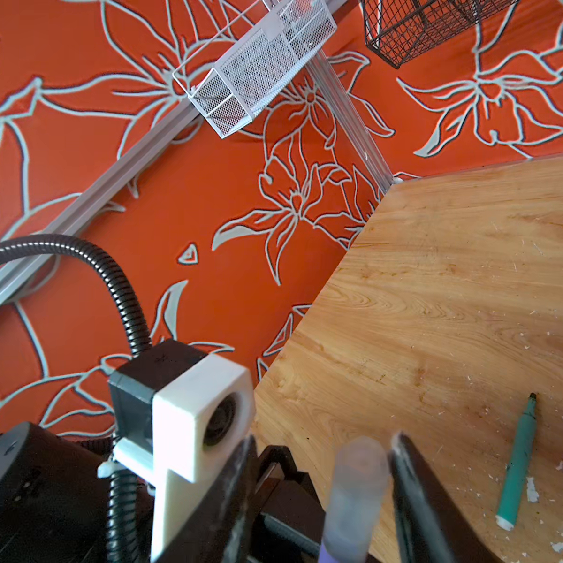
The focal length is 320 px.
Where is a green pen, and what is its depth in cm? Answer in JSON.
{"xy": [511, 497], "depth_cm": 29.0}
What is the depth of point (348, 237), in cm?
82.5
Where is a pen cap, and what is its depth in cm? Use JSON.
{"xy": [361, 513], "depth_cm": 8.9}
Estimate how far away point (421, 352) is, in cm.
46.0
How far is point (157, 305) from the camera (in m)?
0.573
